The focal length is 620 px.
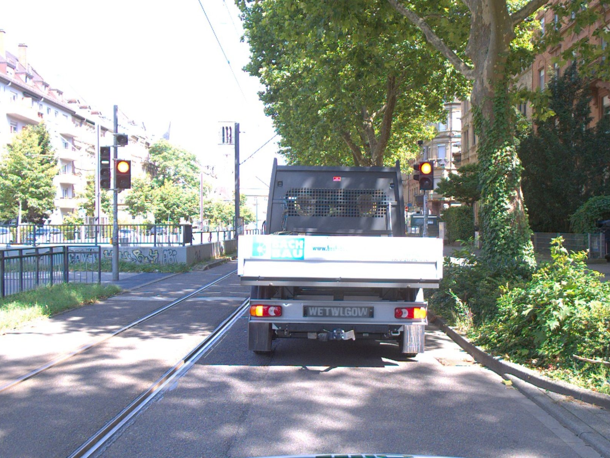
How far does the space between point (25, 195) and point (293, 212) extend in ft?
141

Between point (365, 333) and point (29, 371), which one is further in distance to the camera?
point (365, 333)

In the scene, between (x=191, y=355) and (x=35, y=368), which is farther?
(x=191, y=355)

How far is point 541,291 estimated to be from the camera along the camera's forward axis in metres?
6.65

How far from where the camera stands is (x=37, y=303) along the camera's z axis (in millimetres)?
10860

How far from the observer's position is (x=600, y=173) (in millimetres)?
26430

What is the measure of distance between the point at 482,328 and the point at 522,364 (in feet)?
4.84

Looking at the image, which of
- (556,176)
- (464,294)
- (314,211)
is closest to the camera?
(314,211)

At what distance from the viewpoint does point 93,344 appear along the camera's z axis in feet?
26.5

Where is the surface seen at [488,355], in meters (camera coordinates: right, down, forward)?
(2.12, 1.39, 7.02)

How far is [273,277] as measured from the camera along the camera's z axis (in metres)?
6.29

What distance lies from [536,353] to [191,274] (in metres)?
14.2

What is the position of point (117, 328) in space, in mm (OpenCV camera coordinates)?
(-2797, 1417, 9359)

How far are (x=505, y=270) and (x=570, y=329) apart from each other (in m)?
3.13

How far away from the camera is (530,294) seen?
739 cm

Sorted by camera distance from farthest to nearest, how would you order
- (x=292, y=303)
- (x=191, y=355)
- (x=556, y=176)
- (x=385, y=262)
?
(x=556, y=176), (x=191, y=355), (x=292, y=303), (x=385, y=262)

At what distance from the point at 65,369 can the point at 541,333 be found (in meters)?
5.06

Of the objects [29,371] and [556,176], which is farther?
[556,176]

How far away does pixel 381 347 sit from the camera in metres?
7.65

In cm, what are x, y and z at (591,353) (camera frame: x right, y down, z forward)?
(276, 115, 582)

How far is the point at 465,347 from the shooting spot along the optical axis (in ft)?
25.6

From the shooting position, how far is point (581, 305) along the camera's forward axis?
242 inches

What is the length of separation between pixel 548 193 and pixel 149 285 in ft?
54.8
